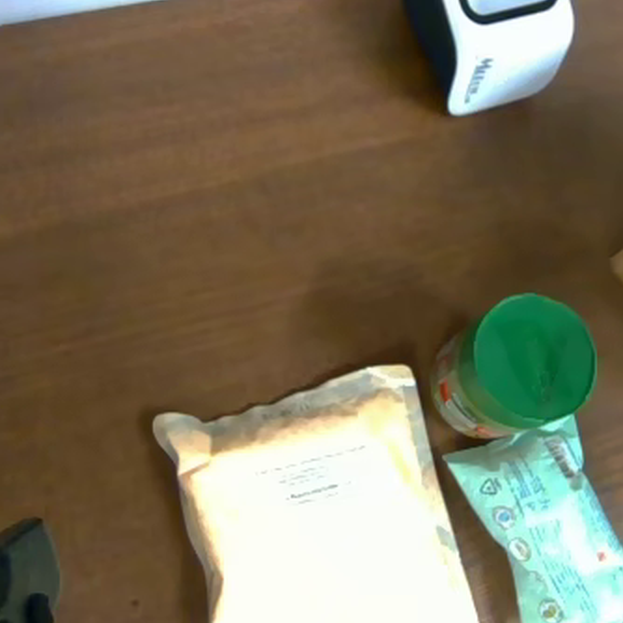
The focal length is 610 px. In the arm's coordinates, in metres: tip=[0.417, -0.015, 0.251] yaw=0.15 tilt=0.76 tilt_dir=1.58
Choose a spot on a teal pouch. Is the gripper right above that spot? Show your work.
Teal pouch: pixel (584, 597)
Spot straight below the gripper: (296, 527)
Offset right in the image ≈ 0.153 m
Offset up in the image ≈ -0.035 m
Image right, in the arm's axes = (cos(yaw), sin(yaw)) = (cos(0.15), sin(0.15)) = (0.989, 0.149)
Image up, in the arm's axes = (-sin(yaw), cos(yaw)) = (-0.149, 0.989)
Move = offset right * image right + offset up * image up = 0.153 * (0.989, 0.149) + (-0.035) * (-0.149, 0.989) = (0.157, -0.012) m
New position = tip + move = (0.417, -0.015) + (0.157, -0.012) = (0.574, -0.027) m
Distance to move = sqrt(0.157^2 + (-0.012)^2) = 0.157 m
Lined up (within 0.02 m)? 0.157 >= 0.02, so no
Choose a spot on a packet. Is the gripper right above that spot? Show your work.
Packet: pixel (314, 504)
Spot straight below the gripper: (296, 527)
Offset right in the image ≈ 0.009 m
Offset up in the image ≈ 0.012 m
Image right, in the arm's axes = (cos(yaw), sin(yaw)) = (cos(0.15), sin(0.15)) = (0.989, 0.149)
Image up, in the arm's axes = (-sin(yaw), cos(yaw)) = (-0.149, 0.989)
Move = offset right * image right + offset up * image up = 0.009 * (0.989, 0.149) + 0.012 * (-0.149, 0.989) = (0.007, 0.013) m
New position = tip + move = (0.417, -0.015) + (0.007, 0.013) = (0.424, -0.002) m
Distance to move = sqrt(0.007^2 + 0.013^2) = 0.015 m
Lined up (within 0.02 m)? 0.015 < 0.02, so yes
